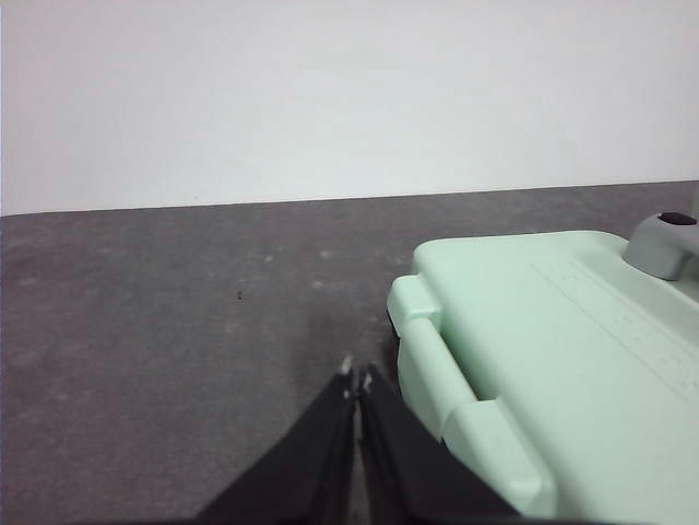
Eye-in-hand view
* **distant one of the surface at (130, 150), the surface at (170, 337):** the surface at (130, 150)
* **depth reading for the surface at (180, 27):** 0.612 metres
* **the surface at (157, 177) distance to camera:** 0.682 metres
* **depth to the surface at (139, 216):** 0.664 metres
